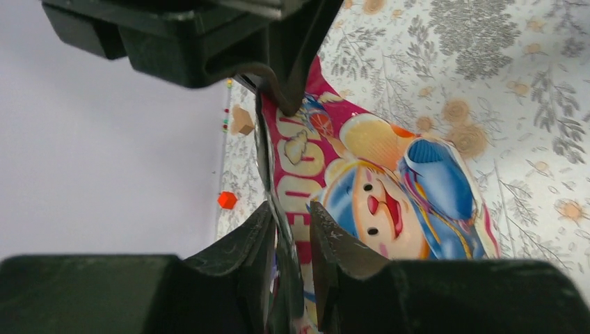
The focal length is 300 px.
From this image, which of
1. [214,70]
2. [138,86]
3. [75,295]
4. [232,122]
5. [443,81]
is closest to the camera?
[75,295]

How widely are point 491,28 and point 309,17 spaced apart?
0.35 m

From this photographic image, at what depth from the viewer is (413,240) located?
0.626 ft

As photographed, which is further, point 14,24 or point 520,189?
point 14,24

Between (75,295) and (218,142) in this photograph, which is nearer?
(75,295)

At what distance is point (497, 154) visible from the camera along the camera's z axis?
0.33 metres

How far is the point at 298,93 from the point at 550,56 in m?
0.32

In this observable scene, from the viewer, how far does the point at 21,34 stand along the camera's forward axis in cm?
43.6

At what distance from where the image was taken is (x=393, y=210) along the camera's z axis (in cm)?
18.9

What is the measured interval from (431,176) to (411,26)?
0.31m

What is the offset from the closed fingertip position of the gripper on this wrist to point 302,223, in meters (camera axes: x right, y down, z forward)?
(0.005, 0.010, 0.012)

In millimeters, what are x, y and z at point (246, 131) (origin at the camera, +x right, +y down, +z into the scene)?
(-102, -80, 614)

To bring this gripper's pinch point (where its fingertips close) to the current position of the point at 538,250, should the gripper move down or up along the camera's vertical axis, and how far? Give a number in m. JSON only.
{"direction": "down", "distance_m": 0.060}

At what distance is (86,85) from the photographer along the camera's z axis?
49.1 cm

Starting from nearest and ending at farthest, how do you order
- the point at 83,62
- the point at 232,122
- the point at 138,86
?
the point at 83,62
the point at 138,86
the point at 232,122

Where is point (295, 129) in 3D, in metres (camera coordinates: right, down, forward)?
(-0.001, -0.024, 0.173)

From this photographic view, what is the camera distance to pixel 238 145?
0.64m

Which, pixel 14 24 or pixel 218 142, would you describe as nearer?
pixel 14 24

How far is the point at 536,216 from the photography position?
297mm

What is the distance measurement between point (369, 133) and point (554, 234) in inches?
9.20

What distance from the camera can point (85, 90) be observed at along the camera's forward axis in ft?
1.60

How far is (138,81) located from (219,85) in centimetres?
19.4

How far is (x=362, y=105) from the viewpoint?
1.503 feet

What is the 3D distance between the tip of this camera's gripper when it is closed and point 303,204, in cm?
1.8

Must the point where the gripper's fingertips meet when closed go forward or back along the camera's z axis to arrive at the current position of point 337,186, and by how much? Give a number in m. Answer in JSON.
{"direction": "forward", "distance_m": 0.031}

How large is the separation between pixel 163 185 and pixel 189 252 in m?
0.14

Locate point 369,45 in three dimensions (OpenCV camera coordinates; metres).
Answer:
(0.115, -0.198, 0.473)
